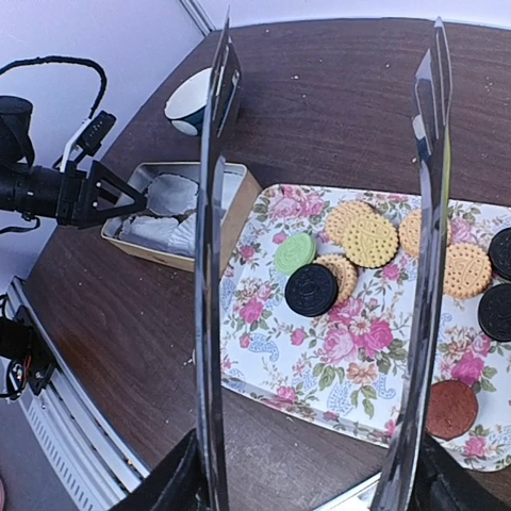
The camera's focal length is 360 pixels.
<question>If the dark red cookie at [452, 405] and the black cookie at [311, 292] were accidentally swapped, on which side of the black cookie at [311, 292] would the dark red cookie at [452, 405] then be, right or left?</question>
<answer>left</answer>
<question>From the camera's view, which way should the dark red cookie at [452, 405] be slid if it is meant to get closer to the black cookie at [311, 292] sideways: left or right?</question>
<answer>left</answer>
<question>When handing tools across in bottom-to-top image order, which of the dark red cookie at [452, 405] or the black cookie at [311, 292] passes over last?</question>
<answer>the black cookie</answer>
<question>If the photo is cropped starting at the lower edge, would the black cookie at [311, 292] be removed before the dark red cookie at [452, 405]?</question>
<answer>no</answer>
